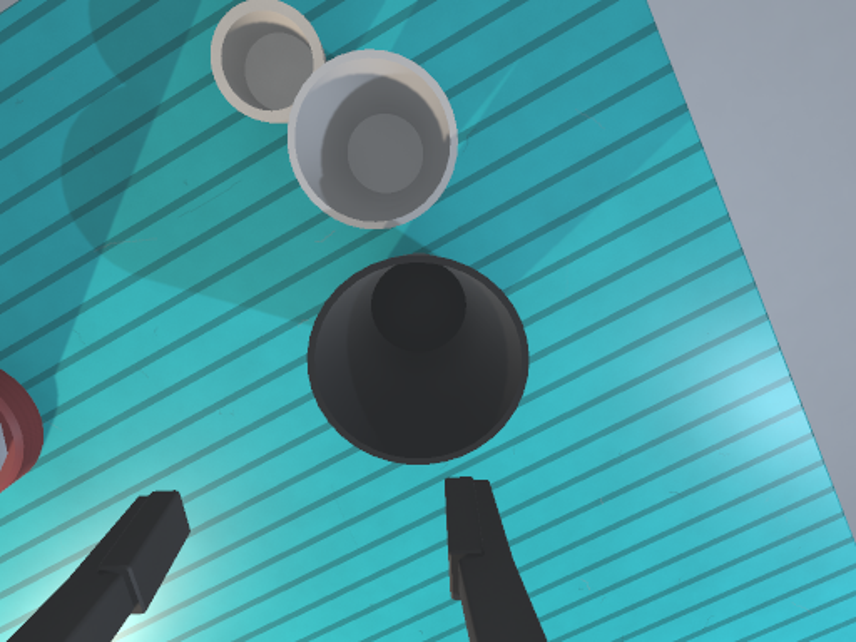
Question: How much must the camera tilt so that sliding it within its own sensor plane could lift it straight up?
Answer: about 75 deg

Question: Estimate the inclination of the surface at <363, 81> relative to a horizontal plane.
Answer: about 83 deg

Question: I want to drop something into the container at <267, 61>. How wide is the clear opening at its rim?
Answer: about 0.043 m

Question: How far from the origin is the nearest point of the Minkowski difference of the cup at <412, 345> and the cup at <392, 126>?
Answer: about 0.012 m

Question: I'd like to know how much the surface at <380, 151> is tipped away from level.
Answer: about 0 deg

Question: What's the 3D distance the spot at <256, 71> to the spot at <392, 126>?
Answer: about 0.074 m

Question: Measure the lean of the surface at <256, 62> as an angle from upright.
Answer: about 89 deg

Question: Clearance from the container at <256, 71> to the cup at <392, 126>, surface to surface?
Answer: about 0.012 m

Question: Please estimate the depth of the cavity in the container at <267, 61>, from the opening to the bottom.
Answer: about 0.026 m

